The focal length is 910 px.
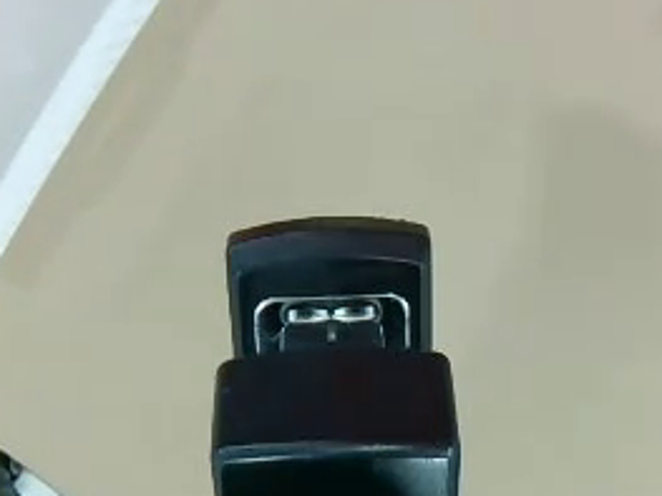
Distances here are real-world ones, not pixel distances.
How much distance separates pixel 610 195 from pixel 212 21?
0.191m

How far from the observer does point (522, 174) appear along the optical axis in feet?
1.298

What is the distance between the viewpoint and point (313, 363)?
0.333 feet

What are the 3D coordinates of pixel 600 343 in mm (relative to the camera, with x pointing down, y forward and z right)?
(42, 411, 125)

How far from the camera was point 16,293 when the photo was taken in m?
0.459

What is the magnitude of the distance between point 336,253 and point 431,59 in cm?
27.6

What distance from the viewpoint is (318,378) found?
0.327 ft

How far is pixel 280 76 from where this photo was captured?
0.403 metres

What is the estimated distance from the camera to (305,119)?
0.407 m

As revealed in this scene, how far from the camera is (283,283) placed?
0.129m

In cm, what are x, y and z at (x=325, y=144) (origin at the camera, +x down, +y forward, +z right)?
(-4.6, 40.8, -0.2)

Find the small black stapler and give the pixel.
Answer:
(336, 487)

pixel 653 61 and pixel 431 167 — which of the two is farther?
pixel 431 167

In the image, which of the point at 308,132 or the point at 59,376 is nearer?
the point at 308,132

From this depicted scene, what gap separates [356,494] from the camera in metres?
0.093

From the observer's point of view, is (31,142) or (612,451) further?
(612,451)

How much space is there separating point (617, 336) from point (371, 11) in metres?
0.184

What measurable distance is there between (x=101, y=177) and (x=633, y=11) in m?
0.254
